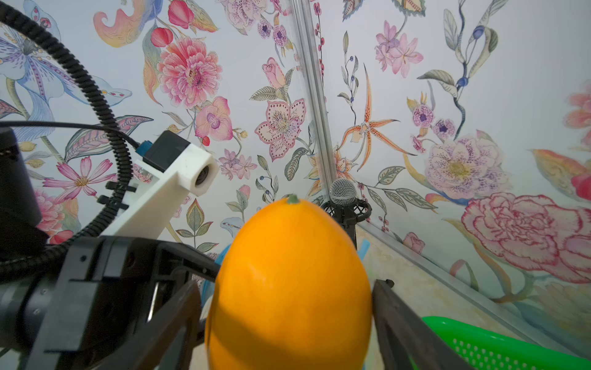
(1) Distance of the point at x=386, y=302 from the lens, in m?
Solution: ~0.083m
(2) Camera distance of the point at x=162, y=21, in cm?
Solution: ~40.3cm
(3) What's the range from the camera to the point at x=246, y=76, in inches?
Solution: ~19.8in
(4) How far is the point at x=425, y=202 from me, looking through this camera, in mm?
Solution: ~434mm
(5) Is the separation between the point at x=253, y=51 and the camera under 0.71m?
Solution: yes
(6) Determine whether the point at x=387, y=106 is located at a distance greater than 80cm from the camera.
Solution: no
